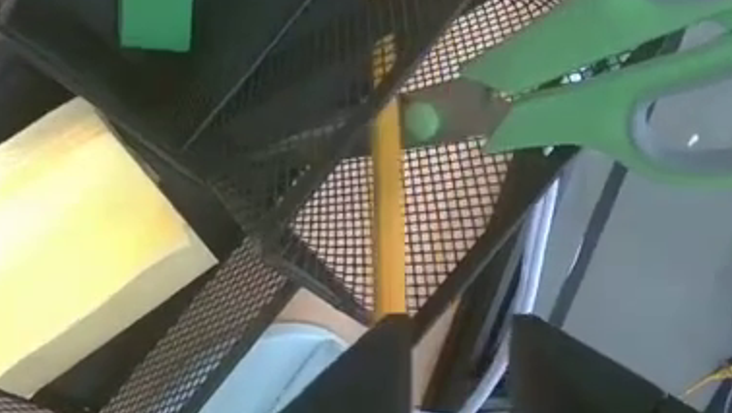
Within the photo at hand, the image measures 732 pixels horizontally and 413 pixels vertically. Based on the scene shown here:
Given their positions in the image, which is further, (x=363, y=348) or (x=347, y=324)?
(x=347, y=324)

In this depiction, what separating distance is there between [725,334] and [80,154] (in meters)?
2.73

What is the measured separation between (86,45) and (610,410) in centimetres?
15.9

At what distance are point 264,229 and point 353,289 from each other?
2.9 centimetres

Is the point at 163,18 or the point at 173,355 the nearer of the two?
the point at 163,18

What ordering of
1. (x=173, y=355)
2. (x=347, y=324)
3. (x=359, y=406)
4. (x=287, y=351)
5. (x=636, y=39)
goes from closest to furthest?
(x=359, y=406) → (x=636, y=39) → (x=173, y=355) → (x=287, y=351) → (x=347, y=324)

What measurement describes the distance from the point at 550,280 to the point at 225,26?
5.401ft

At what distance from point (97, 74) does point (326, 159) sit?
0.08 meters

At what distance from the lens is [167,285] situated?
0.17 meters

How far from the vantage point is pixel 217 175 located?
16.3 cm

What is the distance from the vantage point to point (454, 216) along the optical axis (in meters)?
0.16

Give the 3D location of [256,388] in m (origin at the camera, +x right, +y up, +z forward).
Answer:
(-0.043, -0.072, 0.246)

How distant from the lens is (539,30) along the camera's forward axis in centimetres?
14.0

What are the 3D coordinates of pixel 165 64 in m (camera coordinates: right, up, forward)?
(-0.057, 0.040, 0.184)

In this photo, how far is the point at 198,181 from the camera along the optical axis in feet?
0.54

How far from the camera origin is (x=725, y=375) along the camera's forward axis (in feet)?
8.31

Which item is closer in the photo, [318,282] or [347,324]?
[318,282]

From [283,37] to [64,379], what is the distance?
136mm

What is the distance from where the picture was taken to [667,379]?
7.526 feet

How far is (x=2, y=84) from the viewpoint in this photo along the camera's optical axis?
171 mm

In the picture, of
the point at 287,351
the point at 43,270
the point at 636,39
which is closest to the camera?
the point at 636,39

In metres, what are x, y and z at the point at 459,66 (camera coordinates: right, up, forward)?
(0.023, 0.034, 0.153)

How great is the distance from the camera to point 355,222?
0.474ft
